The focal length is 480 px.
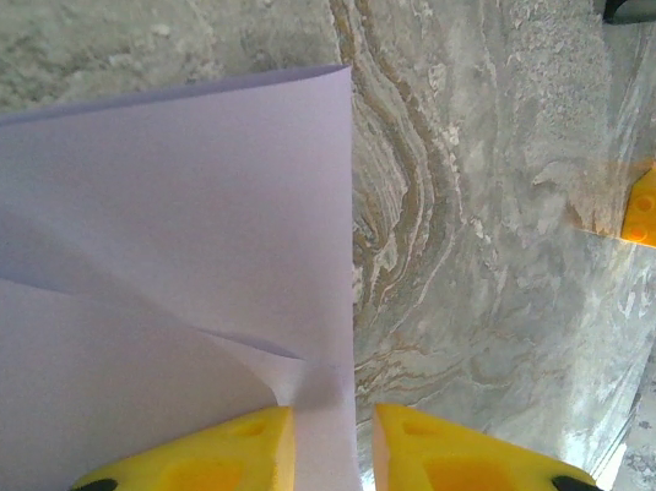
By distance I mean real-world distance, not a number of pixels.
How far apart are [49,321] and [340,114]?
53 mm

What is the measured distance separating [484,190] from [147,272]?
9.6 centimetres

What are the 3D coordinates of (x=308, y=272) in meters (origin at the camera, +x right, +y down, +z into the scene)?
(-0.004, 0.005, 0.086)

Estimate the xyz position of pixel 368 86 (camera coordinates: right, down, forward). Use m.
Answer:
(0.007, -0.028, 0.085)

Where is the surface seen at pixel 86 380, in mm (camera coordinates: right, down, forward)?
(-31, 17, 61)

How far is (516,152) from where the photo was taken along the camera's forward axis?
0.14 metres

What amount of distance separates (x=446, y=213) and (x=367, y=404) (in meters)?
0.05

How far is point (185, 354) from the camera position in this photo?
71 mm

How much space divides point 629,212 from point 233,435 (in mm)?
259

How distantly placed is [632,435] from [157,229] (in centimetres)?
76.3

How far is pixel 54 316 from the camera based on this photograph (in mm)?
56

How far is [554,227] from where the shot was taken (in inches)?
7.09

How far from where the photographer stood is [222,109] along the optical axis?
65 mm

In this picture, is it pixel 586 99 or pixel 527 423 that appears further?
pixel 527 423

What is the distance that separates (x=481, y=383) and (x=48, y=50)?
162 mm

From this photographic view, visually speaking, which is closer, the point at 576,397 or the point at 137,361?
the point at 137,361

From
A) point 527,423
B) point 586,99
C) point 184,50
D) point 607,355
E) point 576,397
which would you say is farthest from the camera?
point 607,355

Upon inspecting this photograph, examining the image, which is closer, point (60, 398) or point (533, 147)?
point (60, 398)

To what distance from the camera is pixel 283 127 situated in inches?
2.88

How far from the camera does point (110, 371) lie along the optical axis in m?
0.06

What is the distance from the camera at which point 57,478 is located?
0.06 meters

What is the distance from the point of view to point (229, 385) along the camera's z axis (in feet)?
0.26

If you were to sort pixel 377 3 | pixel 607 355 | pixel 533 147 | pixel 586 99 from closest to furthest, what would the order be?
pixel 377 3, pixel 533 147, pixel 586 99, pixel 607 355
